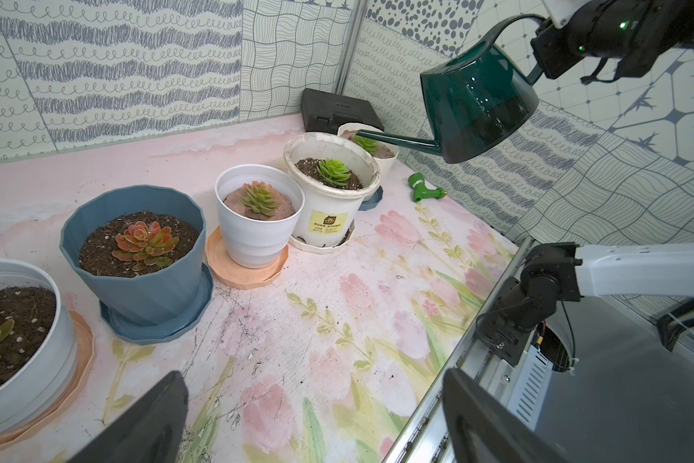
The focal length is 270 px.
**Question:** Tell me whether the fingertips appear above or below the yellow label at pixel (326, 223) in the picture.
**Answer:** The fingertips appear below the yellow label at pixel (326, 223) in the picture.

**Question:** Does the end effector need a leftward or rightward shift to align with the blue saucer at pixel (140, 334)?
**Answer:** I'm going with left.

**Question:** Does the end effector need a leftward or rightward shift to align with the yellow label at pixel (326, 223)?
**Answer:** I'm going with right.

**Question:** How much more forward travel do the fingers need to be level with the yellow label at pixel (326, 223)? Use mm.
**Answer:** 353 millimetres.

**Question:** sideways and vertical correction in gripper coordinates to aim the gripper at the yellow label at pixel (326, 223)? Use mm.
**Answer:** Go 20 millimetres to the right and 105 millimetres down.

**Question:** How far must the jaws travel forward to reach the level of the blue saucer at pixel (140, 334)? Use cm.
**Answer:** Estimated 18.2 centimetres.

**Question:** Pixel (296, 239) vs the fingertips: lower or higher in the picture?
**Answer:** In the picture, pixel (296, 239) appears higher than the fingertips.

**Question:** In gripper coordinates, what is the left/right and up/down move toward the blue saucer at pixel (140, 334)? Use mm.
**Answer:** In the gripper's frame, pointing the fingers straight at the blue saucer at pixel (140, 334) calls for a shift of 216 millimetres to the left and 168 millimetres down.

